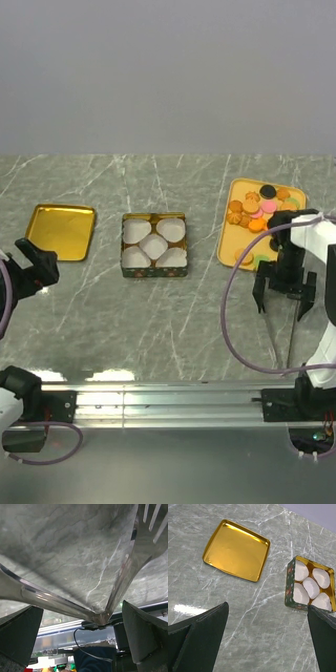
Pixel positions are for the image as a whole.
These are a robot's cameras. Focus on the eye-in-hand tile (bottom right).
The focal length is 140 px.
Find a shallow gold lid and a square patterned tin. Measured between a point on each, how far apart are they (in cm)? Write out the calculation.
Shallow gold lid: at (236, 550), depth ≈ 44.5 cm
Square patterned tin: at (289, 584), depth ≈ 44.9 cm
Offset across the image ≈ 20.2 cm
Depth offset = 44.9 − 44.5 = 0.4 cm
Total distance = √(offset across the image² + depth offset²) = √(20.2² + 0.4²) = 20.2 cm
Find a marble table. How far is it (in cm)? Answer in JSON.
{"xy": [266, 646], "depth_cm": 38.8}
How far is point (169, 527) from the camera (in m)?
0.387
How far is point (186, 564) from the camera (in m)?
0.373
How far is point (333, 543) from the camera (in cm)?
66.7
